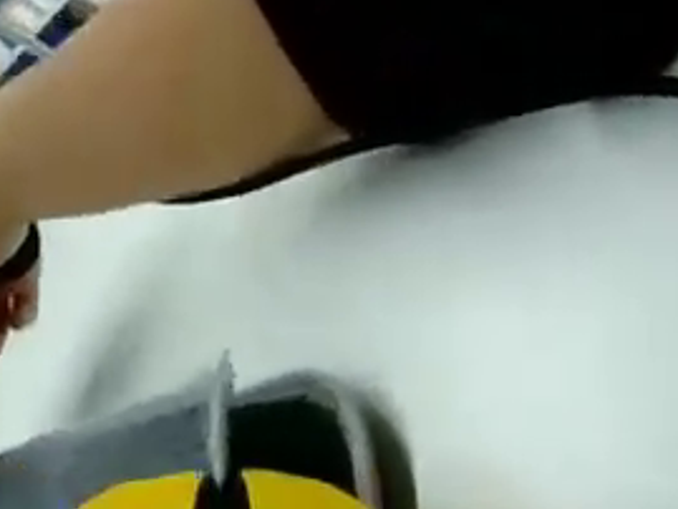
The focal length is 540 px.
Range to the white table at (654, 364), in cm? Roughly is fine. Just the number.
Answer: 10
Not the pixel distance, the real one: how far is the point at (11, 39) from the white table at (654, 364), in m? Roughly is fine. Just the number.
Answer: 3.64
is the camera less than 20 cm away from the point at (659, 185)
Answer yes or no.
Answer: yes
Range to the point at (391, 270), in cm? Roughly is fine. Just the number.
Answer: 17
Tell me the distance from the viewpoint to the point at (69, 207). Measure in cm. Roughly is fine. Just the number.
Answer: 21
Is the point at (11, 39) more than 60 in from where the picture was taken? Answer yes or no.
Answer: yes
